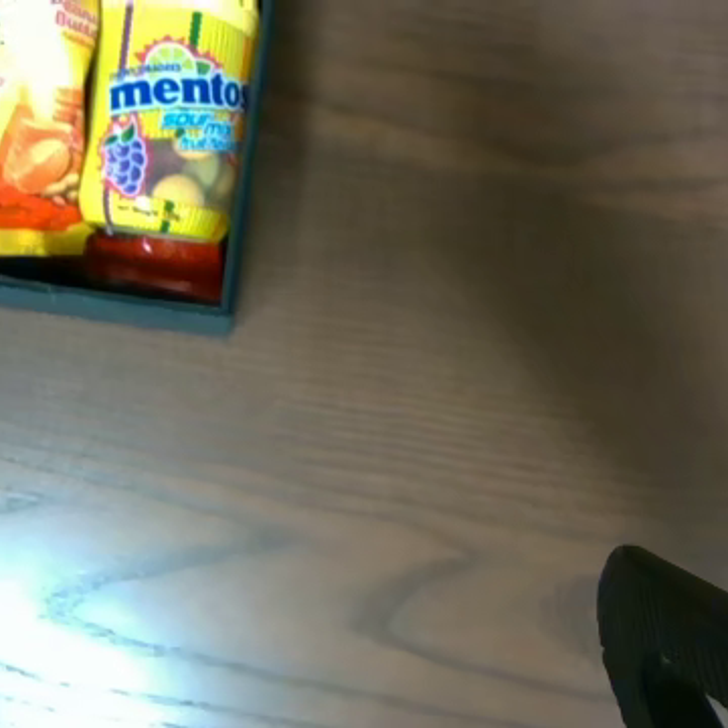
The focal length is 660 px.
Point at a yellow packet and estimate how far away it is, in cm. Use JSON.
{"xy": [178, 43], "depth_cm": 21.4}
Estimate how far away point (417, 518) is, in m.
0.304
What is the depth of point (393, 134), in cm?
31.4
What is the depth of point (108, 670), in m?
0.289
